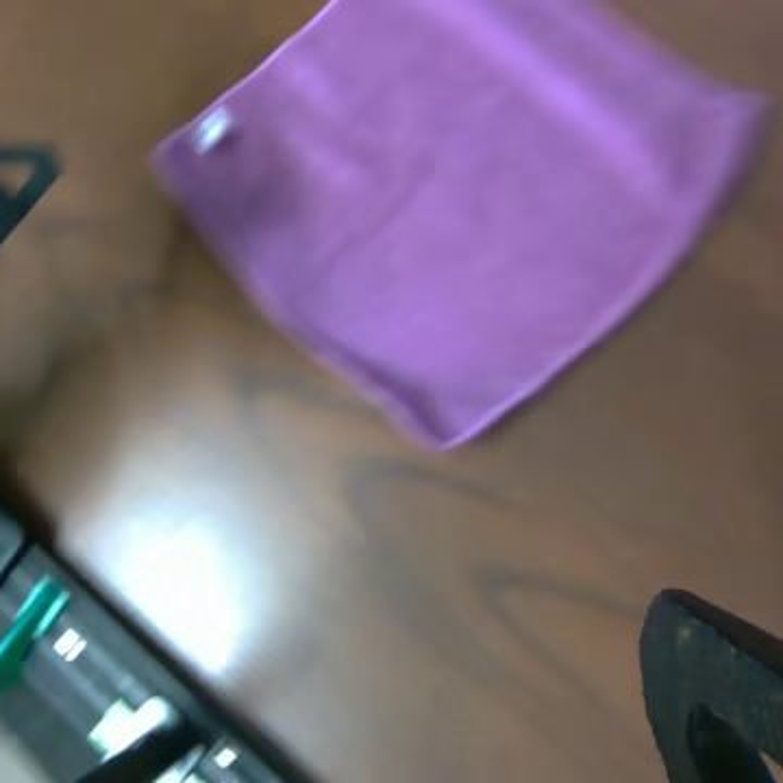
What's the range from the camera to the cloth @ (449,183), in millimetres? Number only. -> 456
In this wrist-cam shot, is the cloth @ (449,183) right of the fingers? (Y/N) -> Y
